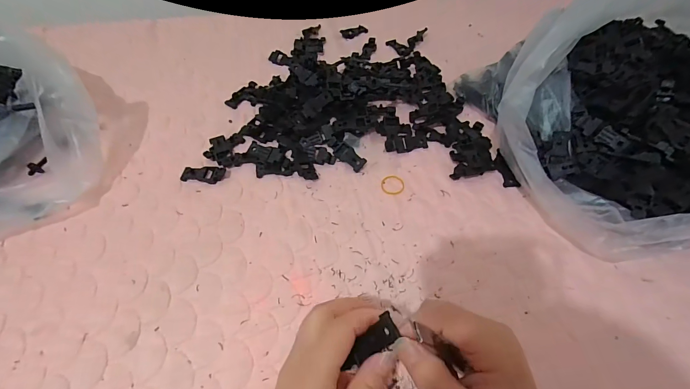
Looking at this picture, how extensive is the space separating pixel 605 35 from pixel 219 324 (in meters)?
0.563

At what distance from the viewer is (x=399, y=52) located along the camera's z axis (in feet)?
1.973

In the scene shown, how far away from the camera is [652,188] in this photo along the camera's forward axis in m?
0.346

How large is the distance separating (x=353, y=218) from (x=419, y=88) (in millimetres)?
257

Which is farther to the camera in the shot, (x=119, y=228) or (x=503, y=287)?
(x=119, y=228)

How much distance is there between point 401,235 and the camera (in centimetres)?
37.2

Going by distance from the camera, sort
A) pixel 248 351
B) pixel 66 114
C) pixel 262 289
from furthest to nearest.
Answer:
pixel 66 114 > pixel 262 289 > pixel 248 351

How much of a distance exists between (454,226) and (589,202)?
5.74 inches

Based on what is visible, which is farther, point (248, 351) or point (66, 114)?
point (66, 114)

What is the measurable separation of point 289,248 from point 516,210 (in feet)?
0.864

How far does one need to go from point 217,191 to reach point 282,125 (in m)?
0.121

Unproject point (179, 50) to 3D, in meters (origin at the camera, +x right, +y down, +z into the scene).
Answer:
(-0.296, -0.258, 0.607)

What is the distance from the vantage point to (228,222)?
382 millimetres

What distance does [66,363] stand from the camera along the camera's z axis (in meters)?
0.294

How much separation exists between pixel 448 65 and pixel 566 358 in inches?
17.60

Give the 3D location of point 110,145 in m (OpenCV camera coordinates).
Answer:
(-0.310, -0.064, 0.449)

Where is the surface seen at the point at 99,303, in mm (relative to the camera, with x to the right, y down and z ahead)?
(-234, 104, 323)

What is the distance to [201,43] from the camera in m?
0.618

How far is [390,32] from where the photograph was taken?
2.128 ft

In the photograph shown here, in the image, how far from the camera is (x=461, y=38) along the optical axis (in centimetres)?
61.9

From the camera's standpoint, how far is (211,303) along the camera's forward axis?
0.327m

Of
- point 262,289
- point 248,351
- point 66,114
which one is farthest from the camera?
point 66,114
